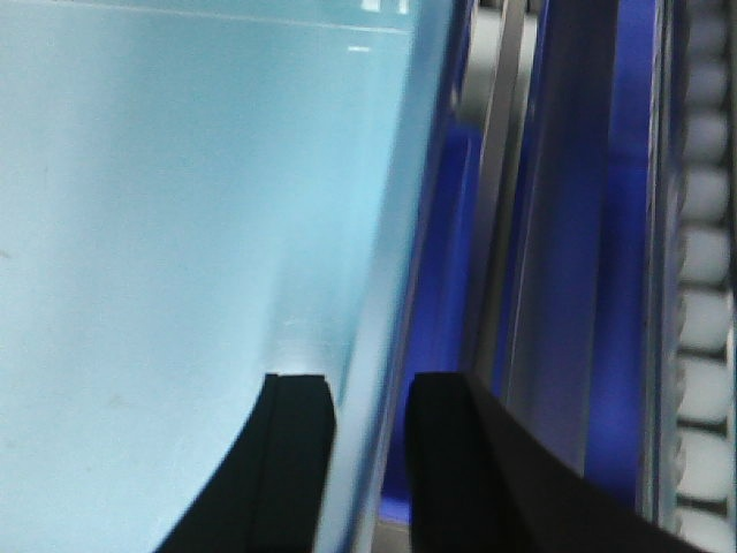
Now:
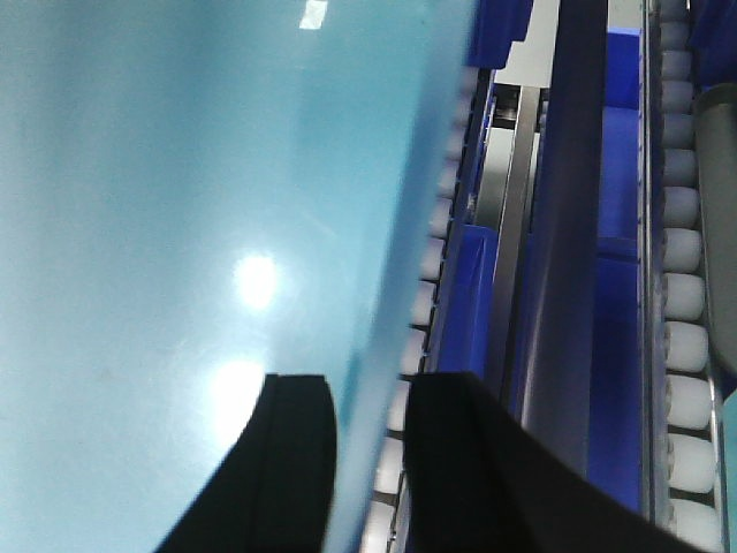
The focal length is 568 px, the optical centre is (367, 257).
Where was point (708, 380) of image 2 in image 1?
[730, 296]
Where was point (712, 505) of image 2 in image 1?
[730, 435]
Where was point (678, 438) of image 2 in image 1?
[694, 361]
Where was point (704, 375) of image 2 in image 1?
[725, 289]
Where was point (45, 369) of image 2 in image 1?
out of view
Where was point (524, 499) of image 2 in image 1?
on the gripper
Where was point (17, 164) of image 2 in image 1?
out of view
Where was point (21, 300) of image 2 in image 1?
out of view
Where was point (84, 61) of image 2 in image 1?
out of view
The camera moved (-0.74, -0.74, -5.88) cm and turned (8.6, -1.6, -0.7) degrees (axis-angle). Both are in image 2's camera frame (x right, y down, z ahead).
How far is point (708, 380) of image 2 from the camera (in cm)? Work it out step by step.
Same point in image 1: (730, 296)
Lens distortion: small
Without the rotation = (730, 296) rotated by (-8.6, 1.6, 0.7) degrees = (760, 390)
Parallax in x = 760 - 708 = 52 px
Pixels from centre = 760 - 367 = 393 px
Depth = (focal length * move right - pixels from centre * move ahead) / parallax = (568 * (-0.74) - 393 * (-5.88)) / 52 = (-420.32 - (-2310.84)) / 52 = 1890.52 / 52 = 36.4 cm
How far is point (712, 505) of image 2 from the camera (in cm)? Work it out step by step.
Same point in image 1: (730, 435)
Lens distortion: small
Without the rotation = (730, 435) rotated by (-8.6, 1.6, 0.7) degrees = (774, 544)
Parallax in x = 774 - 712 = 62 px
Pixels from centre = 774 - 367 = 407 px
Depth = (focal length * move right - pixels from centre * move ahead) / parallax = (568 * (-0.74) - 407 * (-5.88)) / 62 = (-420.32 - (-2393.16)) / 62 = 1972.84 / 62 = 31.8 cm
